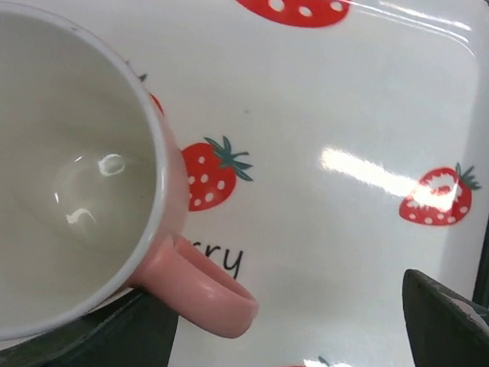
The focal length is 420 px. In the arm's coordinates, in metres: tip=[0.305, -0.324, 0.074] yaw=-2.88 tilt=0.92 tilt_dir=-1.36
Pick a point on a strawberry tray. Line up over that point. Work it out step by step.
Strawberry tray: at (343, 103)
Where the gripper would land: (282, 270)
Error right in the image ≈ 0.031 m
Error up in the image ≈ 0.085 m
Image right, in the arm's axes = (cos(yaw), sin(yaw)) = (cos(-2.88), sin(-2.88)) = (-0.966, -0.259)
Image up, in the arm's axes = (-sin(yaw), cos(yaw)) = (0.259, -0.966)
Move = error right · image right + error up · image up = 0.031 · (-0.966, -0.259) + 0.085 · (0.259, -0.966) = (-0.008, -0.090) m
Goal = tip + move = (0.305, -0.324) + (-0.008, -0.090) = (0.297, -0.414) m
Length of the move = √((-0.008)² + (-0.090)²) = 0.090 m
Lined up already (within 0.02 m)? 0.090 ≥ 0.02, so no
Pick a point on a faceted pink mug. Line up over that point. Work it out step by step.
Faceted pink mug: at (35, 189)
Where the gripper would land: (282, 270)
Error right in the image ≈ -0.098 m
Error up in the image ≈ 0.035 m
Image right, in the arm's axes = (cos(yaw), sin(yaw)) = (cos(-2.88), sin(-2.88)) = (-0.966, -0.259)
Image up, in the arm's axes = (-sin(yaw), cos(yaw)) = (0.259, -0.966)
Move = error right · image right + error up · image up = -0.098 · (-0.966, -0.259) + 0.035 · (0.259, -0.966) = (0.104, -0.008) m
Goal = tip + move = (0.305, -0.324) + (0.104, -0.008) = (0.409, -0.332) m
Length of the move = √(0.104² + (-0.008)²) = 0.104 m
Lined up already (within 0.02 m)? 0.104 ≥ 0.02, so no
